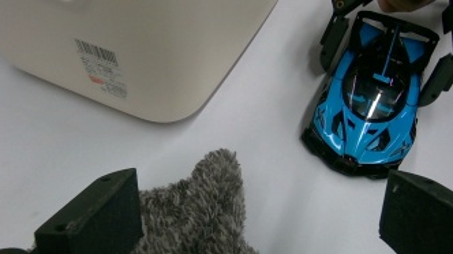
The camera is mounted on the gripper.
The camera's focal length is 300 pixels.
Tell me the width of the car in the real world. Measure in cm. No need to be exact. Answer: 6 cm
